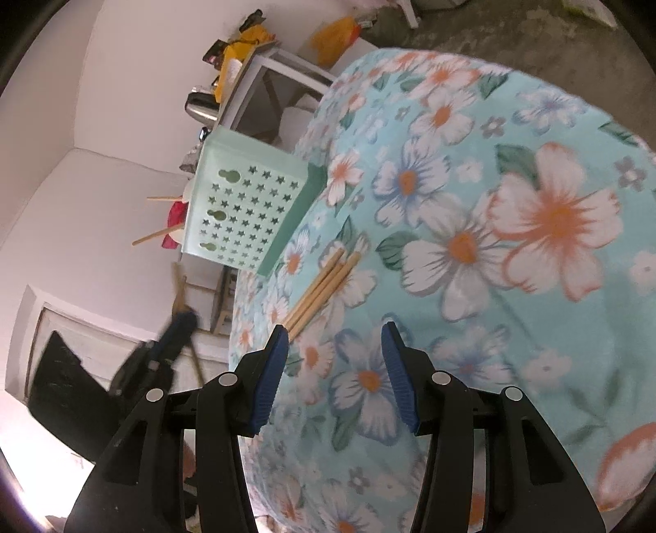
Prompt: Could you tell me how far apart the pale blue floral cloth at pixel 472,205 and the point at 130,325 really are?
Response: approximately 187.3 centimeters

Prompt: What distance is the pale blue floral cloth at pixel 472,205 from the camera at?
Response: approximately 11.0 centimeters

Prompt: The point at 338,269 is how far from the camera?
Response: approximately 18.2 centimeters

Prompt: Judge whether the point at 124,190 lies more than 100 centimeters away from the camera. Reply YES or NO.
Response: YES

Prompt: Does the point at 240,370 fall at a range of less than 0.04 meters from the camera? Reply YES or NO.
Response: NO

